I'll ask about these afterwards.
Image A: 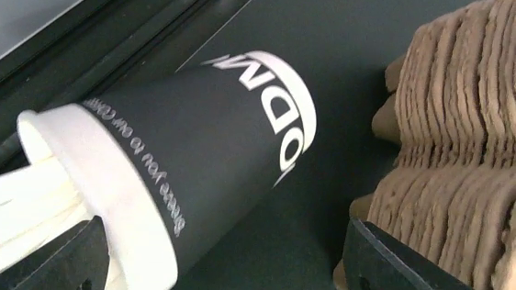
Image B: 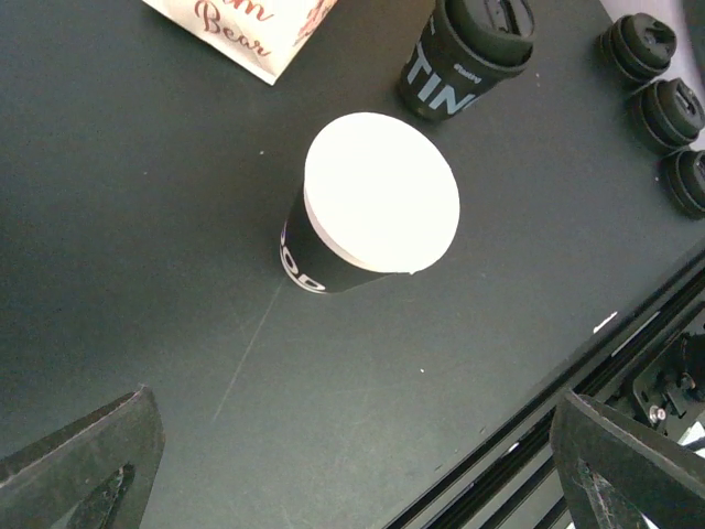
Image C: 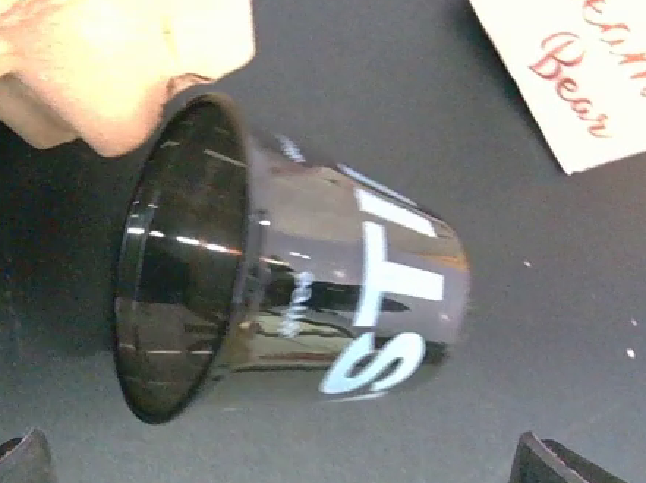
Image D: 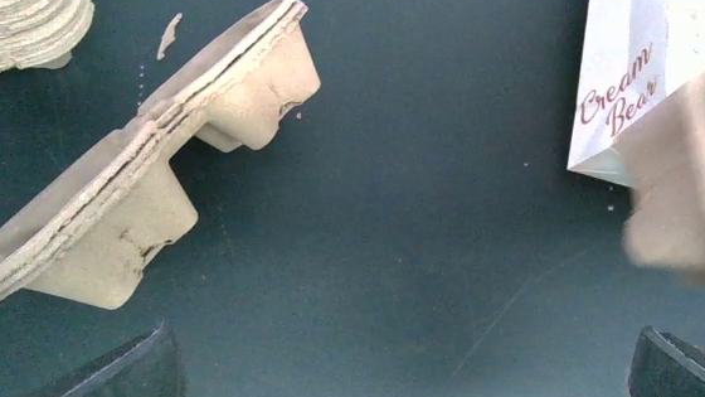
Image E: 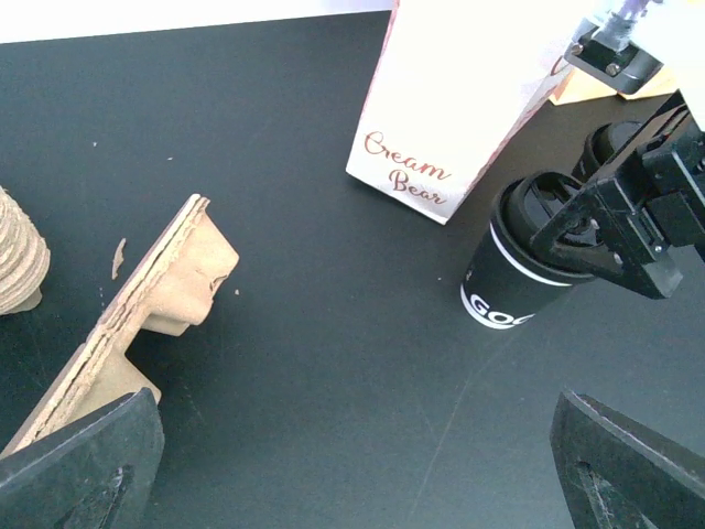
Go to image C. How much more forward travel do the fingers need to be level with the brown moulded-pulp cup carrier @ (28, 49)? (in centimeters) about 5.8 cm
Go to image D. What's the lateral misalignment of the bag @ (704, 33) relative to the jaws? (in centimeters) right by 18.2 cm
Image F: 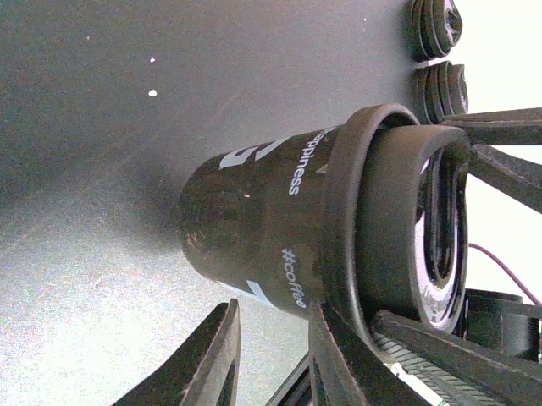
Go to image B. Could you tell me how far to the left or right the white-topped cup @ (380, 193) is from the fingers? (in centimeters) right by 1.1 cm
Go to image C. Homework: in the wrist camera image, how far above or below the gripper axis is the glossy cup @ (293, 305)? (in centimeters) up by 0.9 cm
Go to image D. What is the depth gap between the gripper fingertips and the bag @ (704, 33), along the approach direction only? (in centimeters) about 24.6 cm
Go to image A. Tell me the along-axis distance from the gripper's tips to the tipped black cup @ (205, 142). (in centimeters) about 4.2 cm
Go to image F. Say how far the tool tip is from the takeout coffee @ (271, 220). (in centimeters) about 3.1 cm
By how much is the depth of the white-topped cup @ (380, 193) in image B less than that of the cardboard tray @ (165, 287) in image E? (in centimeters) 4.2 cm
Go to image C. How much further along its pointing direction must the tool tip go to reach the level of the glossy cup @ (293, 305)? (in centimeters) about 4.2 cm
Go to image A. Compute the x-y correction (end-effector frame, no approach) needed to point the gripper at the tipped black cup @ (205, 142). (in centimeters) left by 0.8 cm, then up by 0.6 cm
